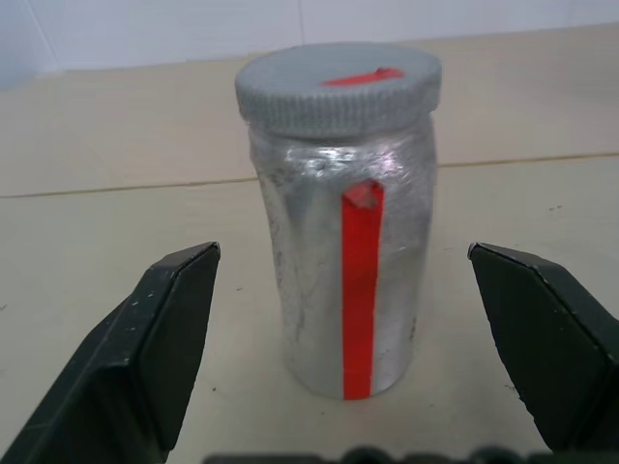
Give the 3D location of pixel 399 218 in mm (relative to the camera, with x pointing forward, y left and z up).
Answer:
(95, -22, 4)

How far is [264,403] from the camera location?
4.92 inches

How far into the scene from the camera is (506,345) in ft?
0.28

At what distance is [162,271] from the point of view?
0.07 metres

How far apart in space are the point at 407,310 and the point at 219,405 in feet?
0.23

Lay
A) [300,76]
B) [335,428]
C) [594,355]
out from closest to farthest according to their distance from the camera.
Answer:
[594,355], [300,76], [335,428]

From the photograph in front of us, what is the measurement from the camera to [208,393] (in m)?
0.13

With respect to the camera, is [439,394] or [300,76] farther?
[439,394]

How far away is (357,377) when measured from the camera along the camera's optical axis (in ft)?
0.41

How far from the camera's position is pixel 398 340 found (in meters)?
0.12

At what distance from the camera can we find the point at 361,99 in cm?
7.4

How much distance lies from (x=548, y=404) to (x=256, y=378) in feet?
0.29

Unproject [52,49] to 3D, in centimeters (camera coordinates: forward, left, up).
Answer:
(61.2, 41.8, 30.0)

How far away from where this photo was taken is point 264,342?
141mm

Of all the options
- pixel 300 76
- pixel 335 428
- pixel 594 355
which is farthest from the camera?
pixel 335 428

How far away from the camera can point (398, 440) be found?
0.11 metres

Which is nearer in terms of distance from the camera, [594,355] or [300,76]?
[594,355]

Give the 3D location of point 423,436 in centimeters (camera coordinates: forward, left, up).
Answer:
(11.3, -3.4, -6.1)

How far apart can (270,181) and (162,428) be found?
5.5 cm

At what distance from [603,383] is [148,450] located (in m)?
0.08

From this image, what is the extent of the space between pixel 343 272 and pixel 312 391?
54mm

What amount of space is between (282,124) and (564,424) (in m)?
0.08
